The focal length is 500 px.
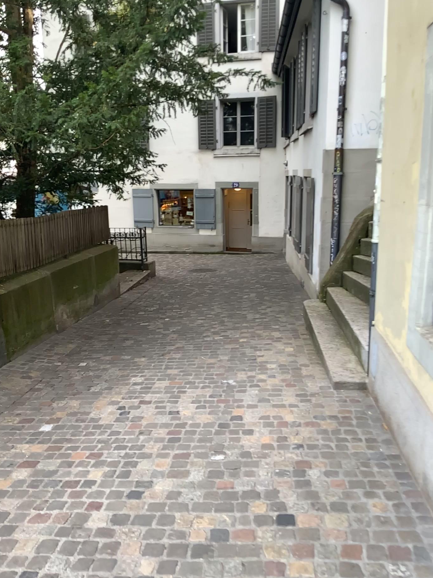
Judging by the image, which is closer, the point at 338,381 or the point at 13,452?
the point at 13,452

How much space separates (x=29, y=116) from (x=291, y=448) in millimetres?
3204

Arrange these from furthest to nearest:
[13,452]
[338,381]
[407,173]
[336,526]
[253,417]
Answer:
[338,381] > [253,417] > [13,452] > [407,173] > [336,526]

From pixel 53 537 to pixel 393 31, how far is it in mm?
3458

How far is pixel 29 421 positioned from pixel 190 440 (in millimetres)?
1262

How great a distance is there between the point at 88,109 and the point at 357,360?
3.19 metres

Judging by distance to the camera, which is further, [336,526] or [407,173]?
[407,173]

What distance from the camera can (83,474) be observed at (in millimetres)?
2937

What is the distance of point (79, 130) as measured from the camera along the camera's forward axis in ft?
14.4

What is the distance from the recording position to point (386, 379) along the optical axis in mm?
3281

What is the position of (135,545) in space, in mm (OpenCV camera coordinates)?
(-366, 1159, 2311)

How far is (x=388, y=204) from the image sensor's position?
324 centimetres

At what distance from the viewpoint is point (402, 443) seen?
2837 millimetres

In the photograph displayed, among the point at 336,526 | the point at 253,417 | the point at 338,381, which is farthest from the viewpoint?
the point at 338,381

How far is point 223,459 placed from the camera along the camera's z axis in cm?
302

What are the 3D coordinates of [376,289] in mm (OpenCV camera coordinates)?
(1112, 3, 3493)

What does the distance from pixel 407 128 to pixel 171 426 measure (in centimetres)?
243

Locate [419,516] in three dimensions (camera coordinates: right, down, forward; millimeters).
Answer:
(950, 1064, 2381)

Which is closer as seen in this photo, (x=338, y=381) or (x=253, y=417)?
(x=253, y=417)

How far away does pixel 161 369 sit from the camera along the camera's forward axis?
15.4 feet

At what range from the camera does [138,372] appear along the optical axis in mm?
4644

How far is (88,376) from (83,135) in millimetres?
2169

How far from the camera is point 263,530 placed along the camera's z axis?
7.70 ft
